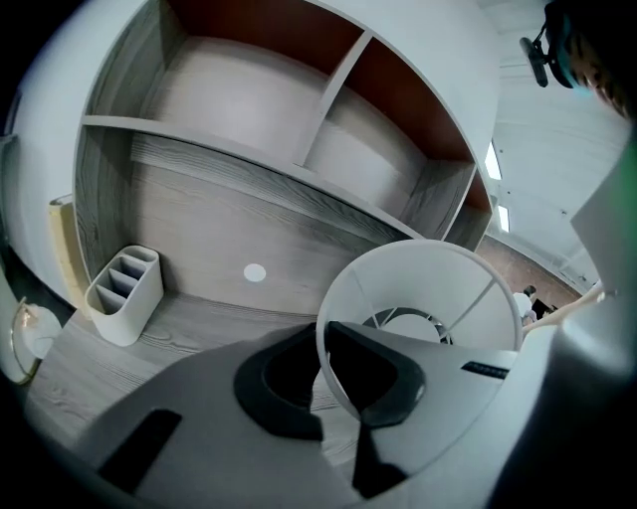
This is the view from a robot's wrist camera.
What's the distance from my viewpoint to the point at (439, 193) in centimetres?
27.6
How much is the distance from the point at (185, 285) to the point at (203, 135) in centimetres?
33.6
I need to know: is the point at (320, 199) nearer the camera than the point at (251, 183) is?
nope
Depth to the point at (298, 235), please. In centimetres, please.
30.6
